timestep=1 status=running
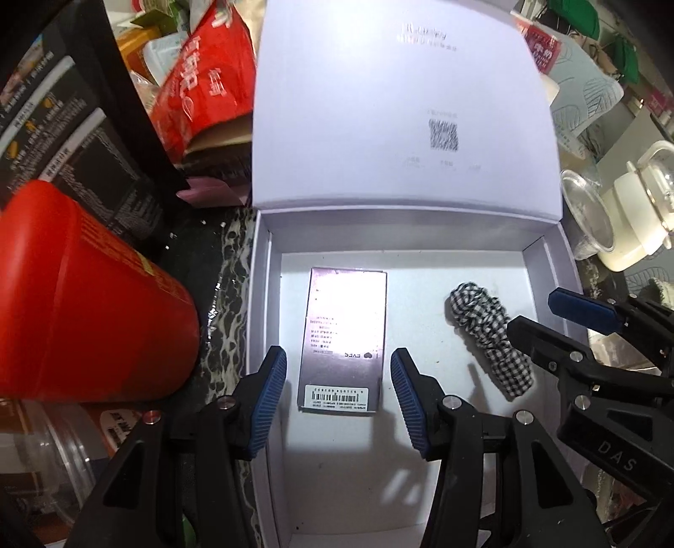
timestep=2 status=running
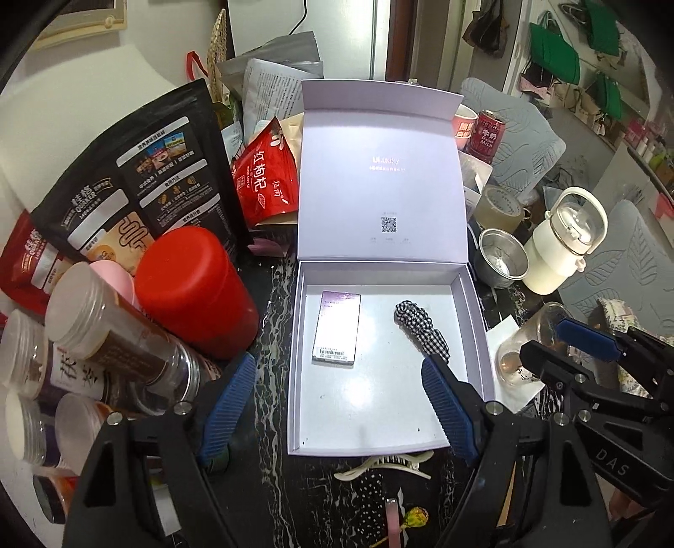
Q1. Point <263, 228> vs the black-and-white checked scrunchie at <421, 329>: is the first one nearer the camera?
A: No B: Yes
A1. A

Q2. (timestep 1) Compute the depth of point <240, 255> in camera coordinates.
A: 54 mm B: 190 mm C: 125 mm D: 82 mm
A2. B

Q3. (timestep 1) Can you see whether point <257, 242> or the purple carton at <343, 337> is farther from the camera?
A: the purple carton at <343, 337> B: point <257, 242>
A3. A

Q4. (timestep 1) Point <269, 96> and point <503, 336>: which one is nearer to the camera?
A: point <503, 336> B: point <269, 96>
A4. B

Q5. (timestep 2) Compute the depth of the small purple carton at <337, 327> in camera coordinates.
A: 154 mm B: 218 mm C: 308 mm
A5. C

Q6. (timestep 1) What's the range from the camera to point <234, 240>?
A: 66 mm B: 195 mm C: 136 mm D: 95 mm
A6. B

